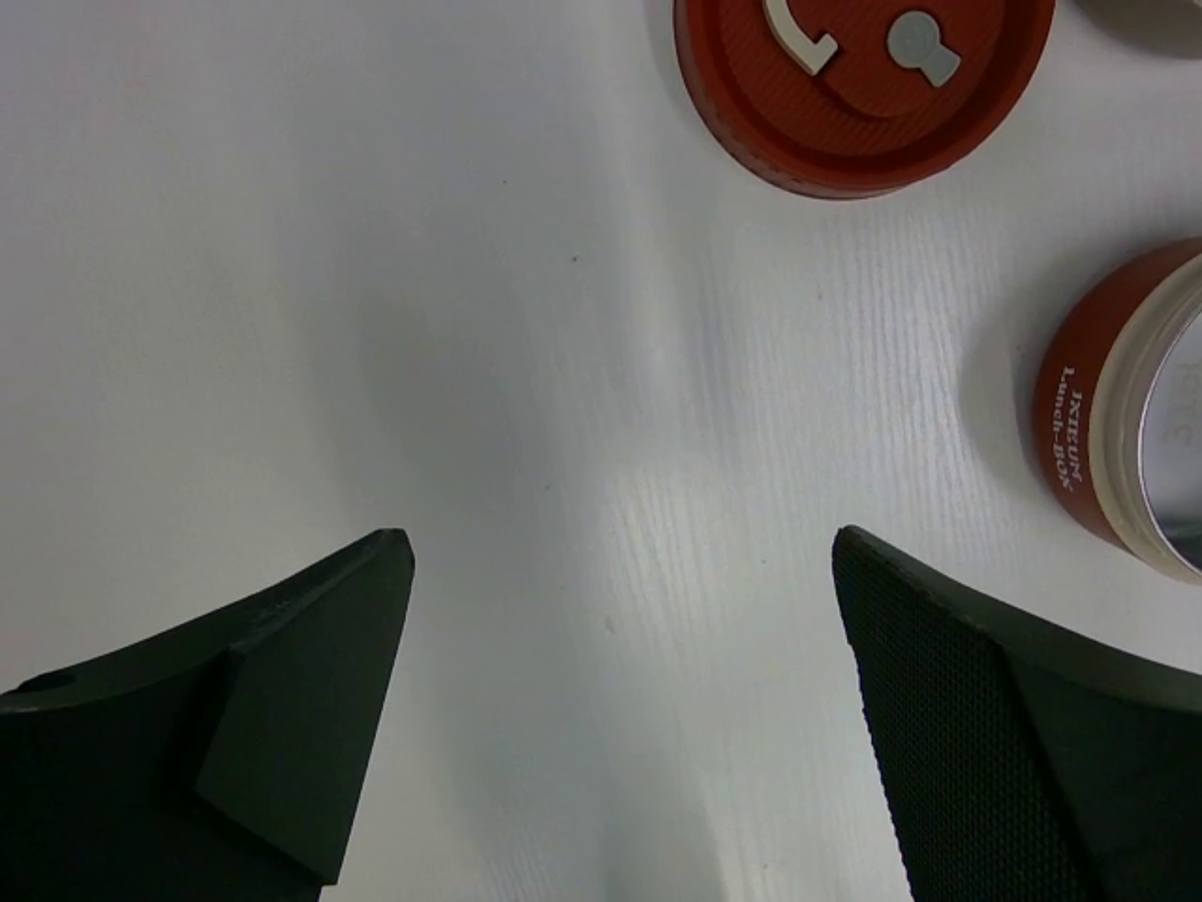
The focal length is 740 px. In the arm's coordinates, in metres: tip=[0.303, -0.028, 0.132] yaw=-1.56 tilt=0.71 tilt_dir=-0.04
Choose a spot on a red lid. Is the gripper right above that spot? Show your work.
Red lid: pixel (911, 85)
Where the gripper would land: (604, 453)
Error right in the image ≈ 0.096 m
Error up in the image ≈ 0.118 m
Image right, in the arm's axes = (cos(yaw), sin(yaw)) = (cos(-1.56), sin(-1.56)) = (0.011, -1.000)
Image up, in the arm's axes = (-sin(yaw), cos(yaw)) = (1.000, 0.011)
Move = error right · image right + error up · image up = 0.096 · (0.011, -1.000) + 0.118 · (1.000, 0.011) = (0.119, -0.095) m
New position = tip + move = (0.303, -0.028) + (0.119, -0.095) = (0.422, -0.123) m
Distance to move = √(0.119² + (-0.095)²) = 0.152 m
Lined up (within 0.02 m)? 0.152 ≥ 0.02, so no
